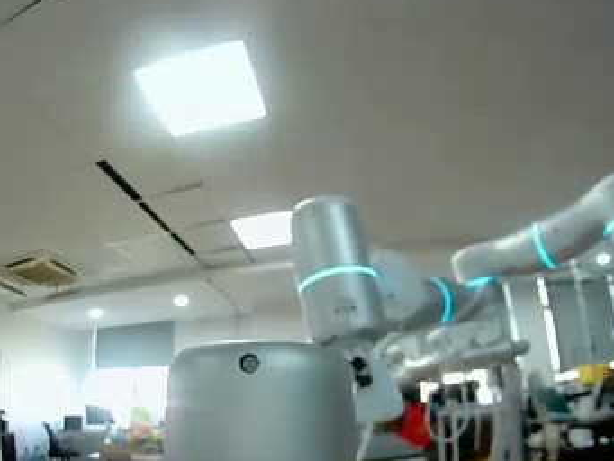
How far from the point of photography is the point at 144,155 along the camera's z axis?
243.0cm

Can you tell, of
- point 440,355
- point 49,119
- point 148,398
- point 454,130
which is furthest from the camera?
point 148,398

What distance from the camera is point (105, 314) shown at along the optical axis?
479.9 centimetres

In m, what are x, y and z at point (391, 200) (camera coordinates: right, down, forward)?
(0.753, -0.284, 3.369)

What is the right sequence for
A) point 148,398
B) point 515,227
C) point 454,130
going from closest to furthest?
point 454,130, point 515,227, point 148,398

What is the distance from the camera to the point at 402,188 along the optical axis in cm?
318.8

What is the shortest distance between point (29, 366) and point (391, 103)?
5.462 metres

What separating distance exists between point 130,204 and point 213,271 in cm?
152.5

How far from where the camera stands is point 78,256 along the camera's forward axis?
11.518 feet

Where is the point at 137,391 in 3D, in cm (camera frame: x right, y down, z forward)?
(-240.9, 222.2, 468.0)

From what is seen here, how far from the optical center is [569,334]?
4070 mm

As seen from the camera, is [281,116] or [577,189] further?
[577,189]

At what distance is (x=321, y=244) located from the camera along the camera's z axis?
17.89 inches

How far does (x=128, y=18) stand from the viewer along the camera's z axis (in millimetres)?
1494

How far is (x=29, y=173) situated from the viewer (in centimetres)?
222.5

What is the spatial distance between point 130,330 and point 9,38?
4.707m

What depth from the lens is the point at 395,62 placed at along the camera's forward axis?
199.5 centimetres

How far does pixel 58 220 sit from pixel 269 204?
1868mm

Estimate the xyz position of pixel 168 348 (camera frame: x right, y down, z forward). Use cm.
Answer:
(-196.9, 163.2, 497.1)

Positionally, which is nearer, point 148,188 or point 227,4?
point 227,4

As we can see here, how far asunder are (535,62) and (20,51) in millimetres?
2829

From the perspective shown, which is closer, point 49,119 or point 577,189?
point 49,119

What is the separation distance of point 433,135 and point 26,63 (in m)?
2.571
